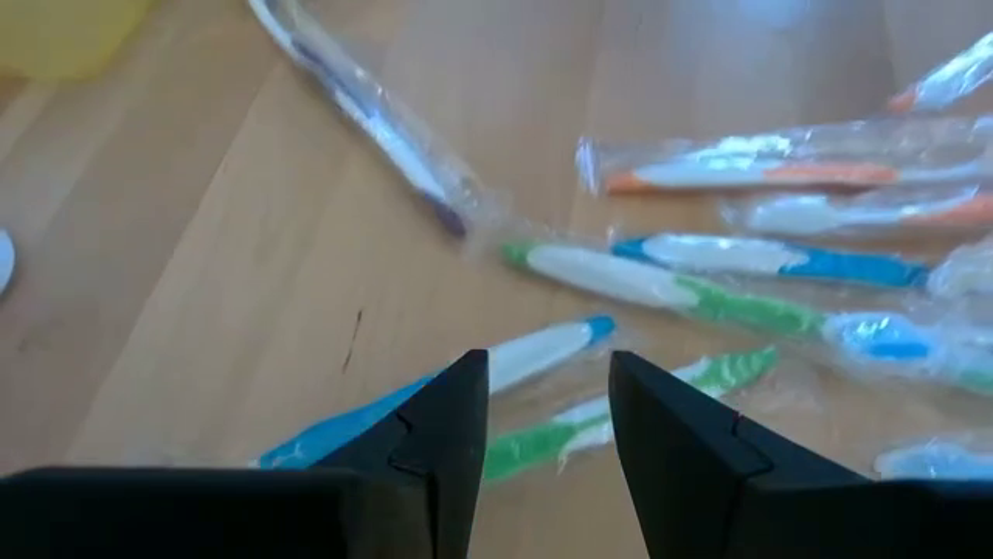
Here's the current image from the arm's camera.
From the viewpoint of this photo, the blue-and-white toothbrush at (528, 356) is 16.3 cm away.
